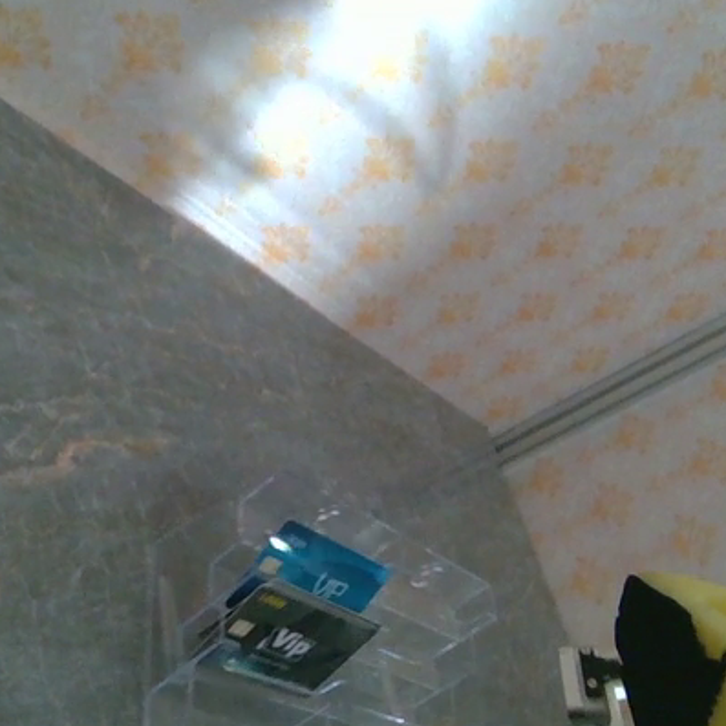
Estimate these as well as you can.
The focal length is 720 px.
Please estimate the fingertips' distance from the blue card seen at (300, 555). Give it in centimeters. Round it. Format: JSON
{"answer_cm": 27}
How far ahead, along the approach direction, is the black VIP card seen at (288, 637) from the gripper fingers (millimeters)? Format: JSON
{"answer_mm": 190}
